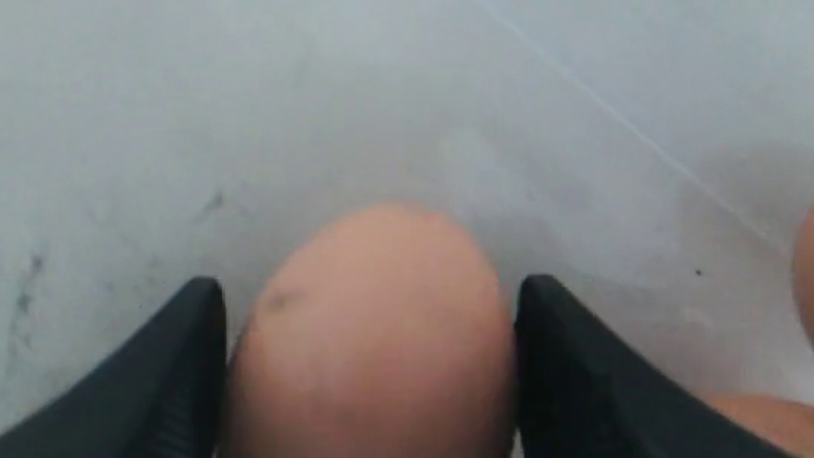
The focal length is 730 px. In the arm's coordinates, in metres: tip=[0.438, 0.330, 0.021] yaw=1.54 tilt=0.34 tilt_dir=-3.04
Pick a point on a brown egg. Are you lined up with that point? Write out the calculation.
Brown egg: at (368, 396)
Spot straight below the gripper: (374, 327)
Error right in the picture ≈ 0.000 m
Error up in the picture ≈ -0.003 m
Picture right, in the arm's axes = (cos(yaw), sin(yaw)) = (cos(1.54), sin(1.54)) = (0.031, 1.000)
Picture up, in the arm's axes = (-sin(yaw), cos(yaw)) = (-1.000, 0.031)
Move = error right · picture right + error up · picture up = 0.000 · (0.031, 1.000) + (-0.003) · (-1.000, 0.031) = (0.003, 0.000) m
New position = tip + move = (0.438, 0.330) + (0.003, 0.000) = (0.441, 0.330) m
Distance to move = √(0.003² + 0.000²) = 0.003 m
Lined up (within 0.02 m)? 0.003 < 0.02, so yes
